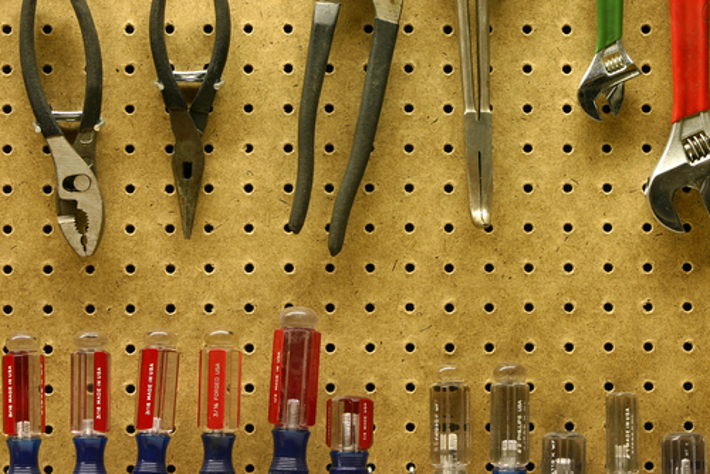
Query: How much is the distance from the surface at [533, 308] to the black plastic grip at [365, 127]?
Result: 6.4in.
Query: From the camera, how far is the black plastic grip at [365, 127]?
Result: 30.9in.
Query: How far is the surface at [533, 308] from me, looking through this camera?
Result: 32.4in.
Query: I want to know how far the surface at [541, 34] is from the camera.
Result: 32.9in.
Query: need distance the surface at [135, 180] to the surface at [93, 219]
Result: 1.7in.
